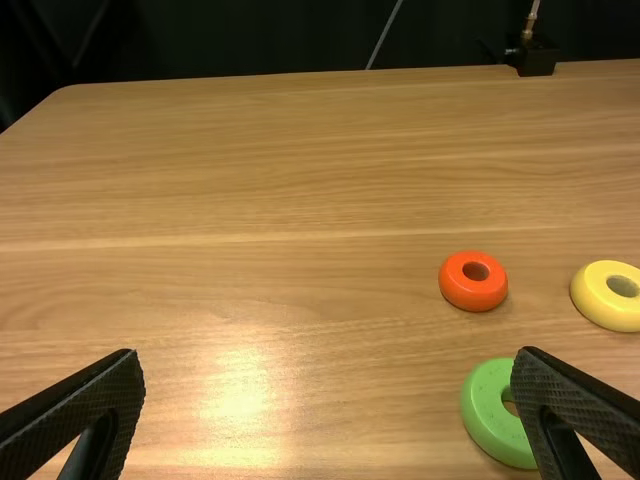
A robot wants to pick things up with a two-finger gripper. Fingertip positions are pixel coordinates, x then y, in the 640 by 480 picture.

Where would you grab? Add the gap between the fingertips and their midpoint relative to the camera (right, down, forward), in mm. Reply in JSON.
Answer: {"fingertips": [[422, 273], [521, 305]], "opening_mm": 65, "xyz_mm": [98, 34, 260]}

